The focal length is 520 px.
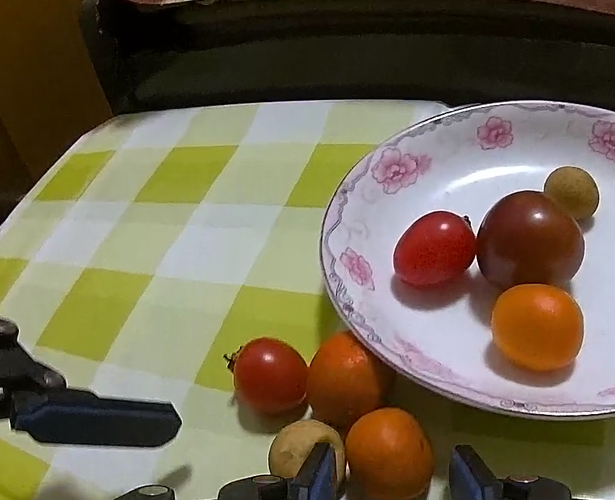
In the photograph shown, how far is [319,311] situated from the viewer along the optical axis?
0.232 m

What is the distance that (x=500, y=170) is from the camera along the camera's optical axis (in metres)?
0.255

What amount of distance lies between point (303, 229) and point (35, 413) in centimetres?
16.8

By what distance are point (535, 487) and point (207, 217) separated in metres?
0.248

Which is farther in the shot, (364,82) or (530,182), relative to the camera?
(364,82)

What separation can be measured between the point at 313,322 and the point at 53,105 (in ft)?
2.335

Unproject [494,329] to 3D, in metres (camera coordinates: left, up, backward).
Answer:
(-0.067, -0.028, -0.177)

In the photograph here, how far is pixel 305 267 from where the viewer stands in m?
0.253

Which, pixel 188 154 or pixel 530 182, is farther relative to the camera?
pixel 188 154

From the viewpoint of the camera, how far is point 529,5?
271mm

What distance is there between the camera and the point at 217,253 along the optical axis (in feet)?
0.908

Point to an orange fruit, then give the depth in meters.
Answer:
[390, 454], 0.135 meters

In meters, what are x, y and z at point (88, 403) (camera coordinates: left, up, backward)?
(0.071, -0.045, -0.150)

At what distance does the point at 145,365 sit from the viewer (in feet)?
0.769

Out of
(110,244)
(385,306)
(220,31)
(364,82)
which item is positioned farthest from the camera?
(220,31)

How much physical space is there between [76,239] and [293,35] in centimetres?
19.9

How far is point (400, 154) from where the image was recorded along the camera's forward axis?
25.5 cm

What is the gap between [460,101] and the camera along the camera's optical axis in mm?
318
